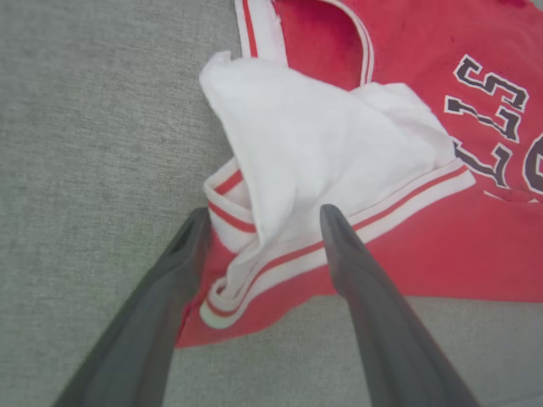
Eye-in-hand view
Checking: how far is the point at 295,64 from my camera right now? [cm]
I'd estimate 15 centimetres.
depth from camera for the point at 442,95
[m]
Close to 0.17 metres.
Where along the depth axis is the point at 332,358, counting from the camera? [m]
Depth: 0.15 metres.
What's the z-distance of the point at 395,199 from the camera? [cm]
About 14 centimetres.
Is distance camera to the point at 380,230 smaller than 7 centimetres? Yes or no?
no
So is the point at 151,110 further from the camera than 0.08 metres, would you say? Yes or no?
yes
